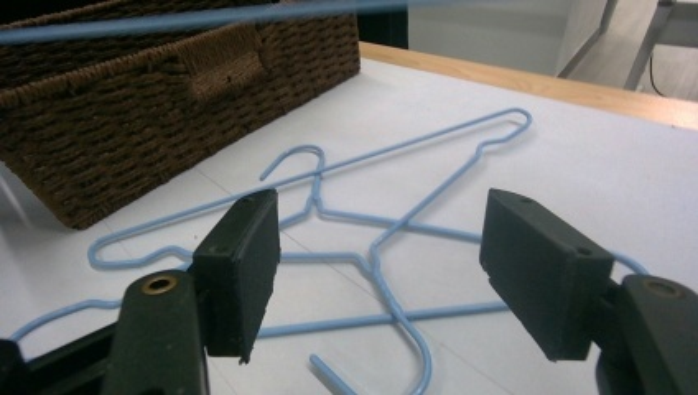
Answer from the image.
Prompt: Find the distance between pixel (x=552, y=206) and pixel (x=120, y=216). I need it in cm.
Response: approx. 35.4 cm

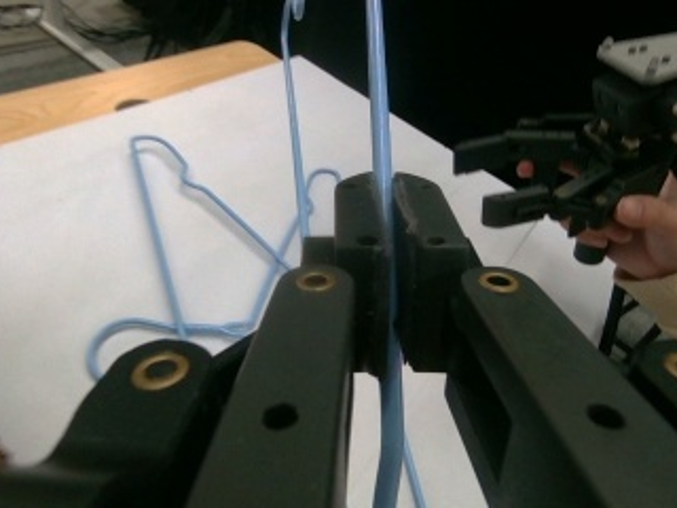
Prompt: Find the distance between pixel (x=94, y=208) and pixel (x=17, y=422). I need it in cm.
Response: approx. 17.3 cm

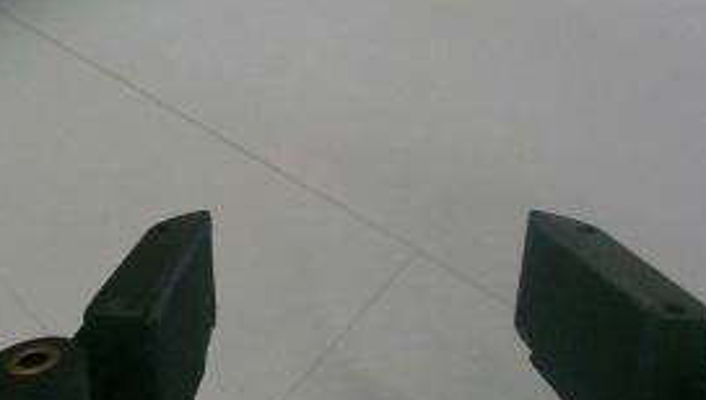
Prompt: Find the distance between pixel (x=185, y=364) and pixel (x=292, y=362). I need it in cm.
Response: approx. 7.9 cm

